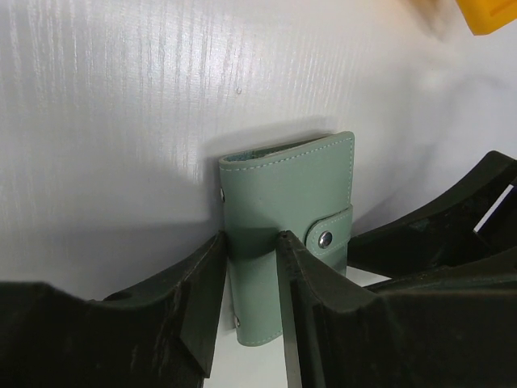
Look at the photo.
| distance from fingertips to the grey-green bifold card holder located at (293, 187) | 32 mm. |
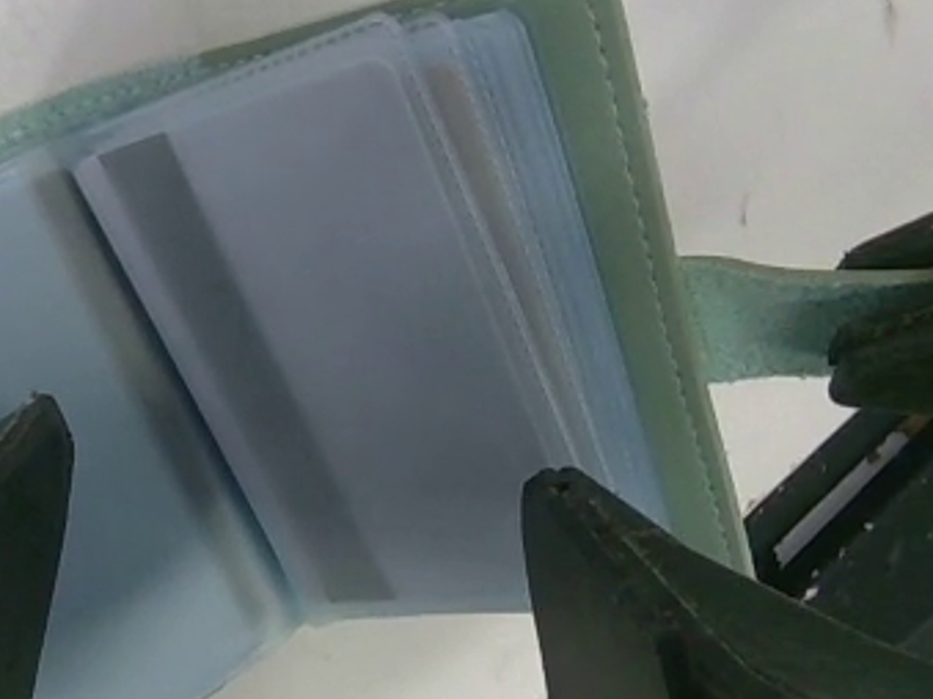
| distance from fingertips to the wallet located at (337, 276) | 30 mm. |
